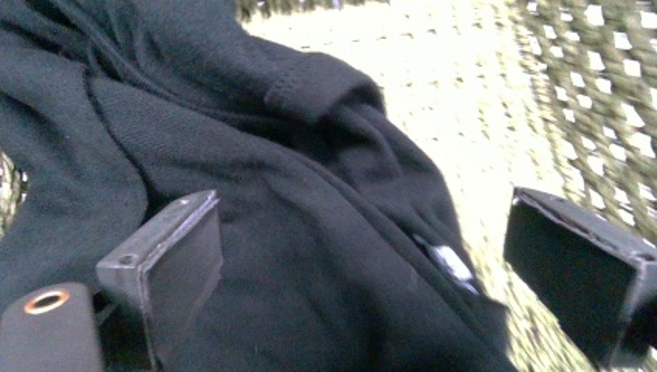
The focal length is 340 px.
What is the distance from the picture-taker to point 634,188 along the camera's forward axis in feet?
0.44

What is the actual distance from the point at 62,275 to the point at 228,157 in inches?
2.62

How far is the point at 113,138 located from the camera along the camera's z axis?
0.410 feet

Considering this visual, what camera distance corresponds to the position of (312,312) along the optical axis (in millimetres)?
129

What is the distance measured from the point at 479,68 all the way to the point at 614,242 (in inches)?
5.23

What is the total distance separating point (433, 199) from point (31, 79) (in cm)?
16.6

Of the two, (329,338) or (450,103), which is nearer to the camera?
(329,338)

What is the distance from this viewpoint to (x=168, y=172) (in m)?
0.13

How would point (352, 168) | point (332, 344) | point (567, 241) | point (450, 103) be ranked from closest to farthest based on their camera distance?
point (567, 241)
point (332, 344)
point (352, 168)
point (450, 103)

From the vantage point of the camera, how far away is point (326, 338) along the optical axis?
12.5cm

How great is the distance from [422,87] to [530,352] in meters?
0.13

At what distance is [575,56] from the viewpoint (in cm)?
15.0

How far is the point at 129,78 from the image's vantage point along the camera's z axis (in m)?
0.13

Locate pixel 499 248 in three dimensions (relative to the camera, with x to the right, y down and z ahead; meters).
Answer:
(0.079, 0.029, 0.155)

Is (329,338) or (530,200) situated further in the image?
(329,338)

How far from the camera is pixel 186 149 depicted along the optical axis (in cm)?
12.5

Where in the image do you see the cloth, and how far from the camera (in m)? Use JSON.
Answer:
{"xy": [256, 233], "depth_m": 0.135}

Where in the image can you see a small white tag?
(451,264)

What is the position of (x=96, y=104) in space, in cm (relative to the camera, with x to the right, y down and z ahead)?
(-8.9, -3.1, 12.8)
